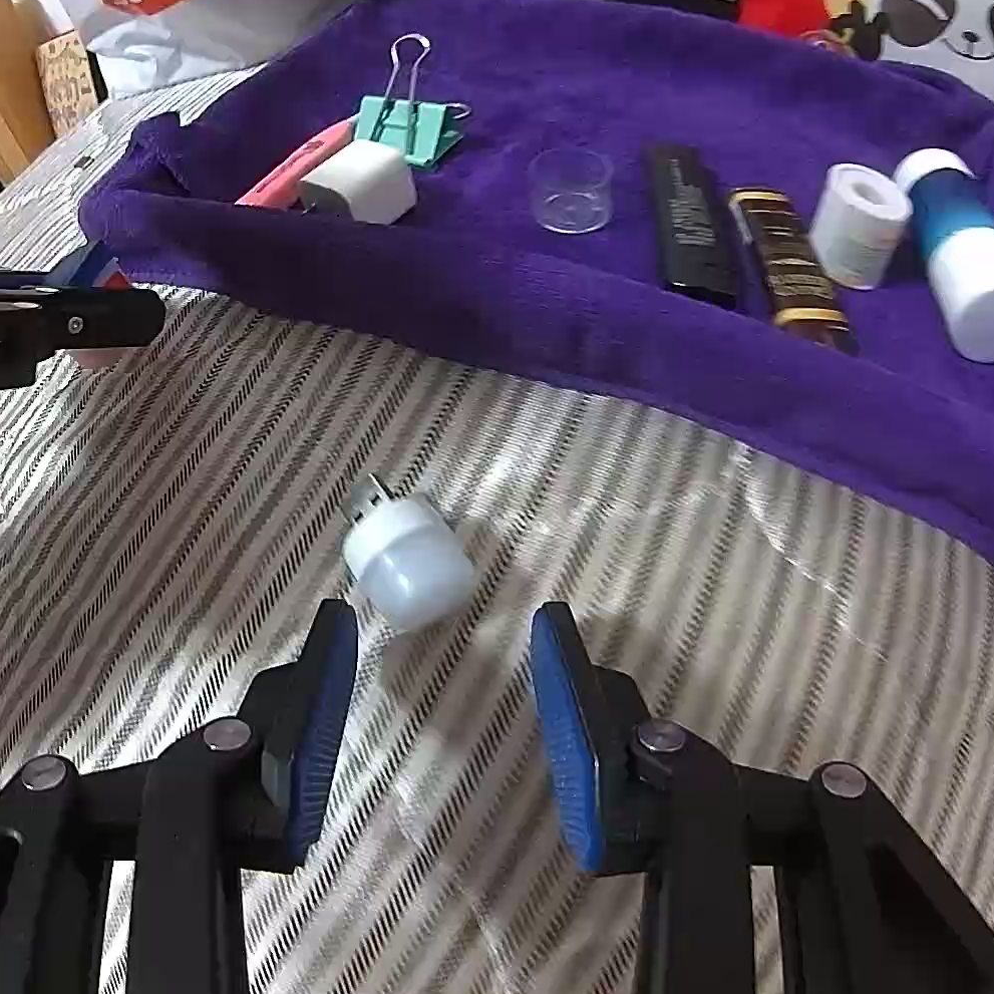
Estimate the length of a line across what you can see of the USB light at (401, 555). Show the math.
Physical span ≈ 3.1 cm
Opposite edges: (358, 509), (455, 613)
Span in the image = √((455 − 358)² + (613 − 509)²) = 142 px
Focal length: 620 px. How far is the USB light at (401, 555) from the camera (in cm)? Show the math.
Distance = focal length × physical span ÷ span in the image = 620 × 3.1 ÷ 142 = 13.5 cm
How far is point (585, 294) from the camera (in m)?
0.131
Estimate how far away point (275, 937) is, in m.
0.101
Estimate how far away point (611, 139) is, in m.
0.216
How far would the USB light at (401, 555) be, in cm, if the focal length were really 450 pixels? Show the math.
Distance = focal length × physical span ÷ span in the image = 450 × 3.1 ÷ 142 = 9.8 cm
